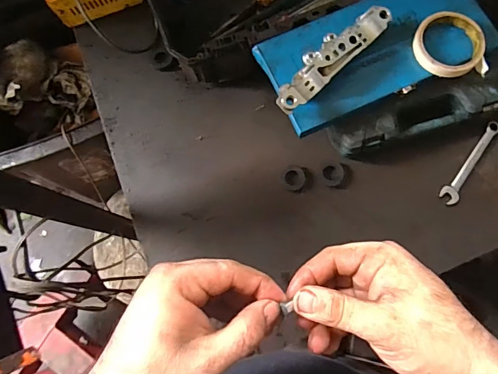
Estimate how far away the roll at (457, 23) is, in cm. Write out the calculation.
Endpoints: (411, 44), (486, 44)
True span ≈ 10.1 cm
Span in pixels = 486 − 411 = 75 px
Focal length ≈ 400 px
Distance = focal length × true span / span in pixels = 400 × 10.1 / 75 = 53.9 cm
